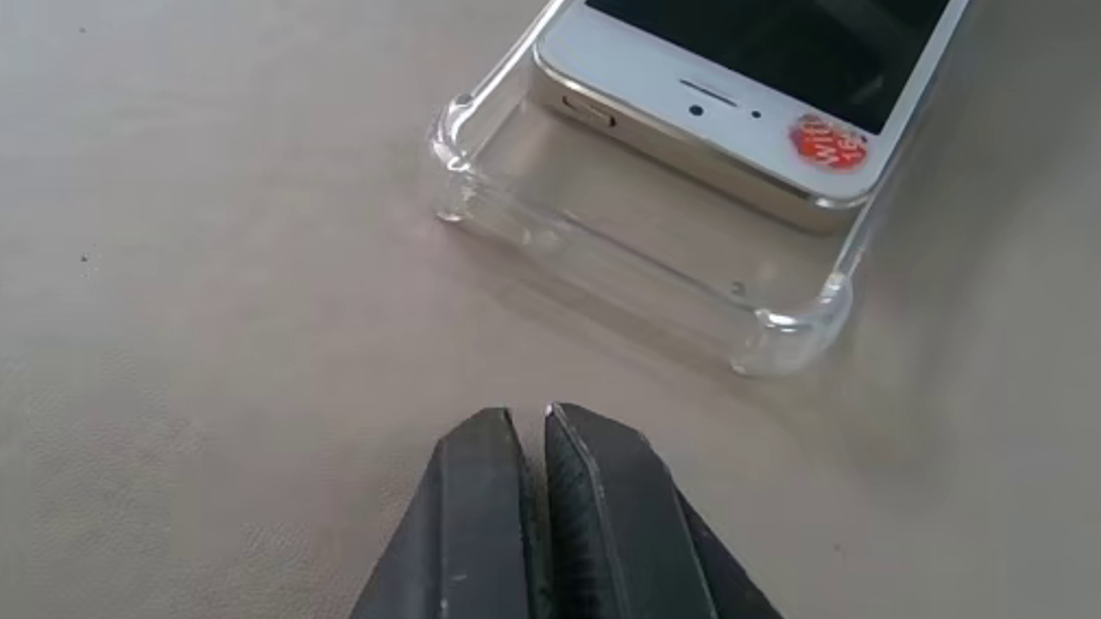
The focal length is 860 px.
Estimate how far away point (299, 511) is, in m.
0.102
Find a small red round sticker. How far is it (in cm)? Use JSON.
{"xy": [829, 144], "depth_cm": 12.2}
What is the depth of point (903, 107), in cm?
12.6
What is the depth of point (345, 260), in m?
0.127
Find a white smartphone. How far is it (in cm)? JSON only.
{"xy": [761, 29], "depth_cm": 13.3}
